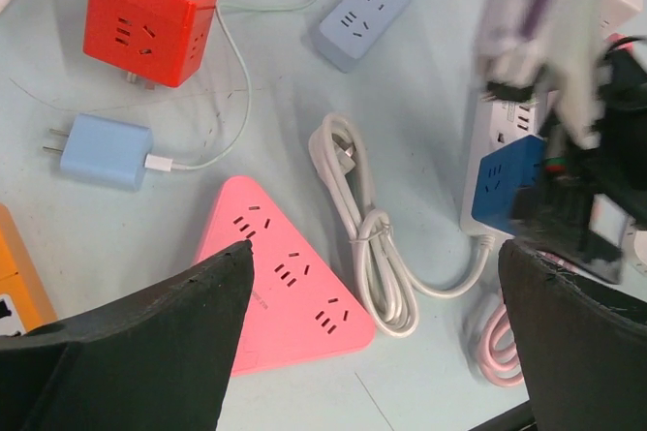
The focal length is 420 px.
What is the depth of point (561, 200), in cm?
21.3
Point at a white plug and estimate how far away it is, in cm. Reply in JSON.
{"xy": [646, 244], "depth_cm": 44.8}
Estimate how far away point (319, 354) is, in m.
0.27
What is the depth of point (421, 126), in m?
0.40
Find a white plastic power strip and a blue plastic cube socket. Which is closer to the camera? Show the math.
White plastic power strip: at (506, 118), depth ≈ 39.7 cm
Blue plastic cube socket: at (107, 149), depth ≈ 26.4 cm
Compare the depths: 26.4 < 39.7
Closer: blue plastic cube socket
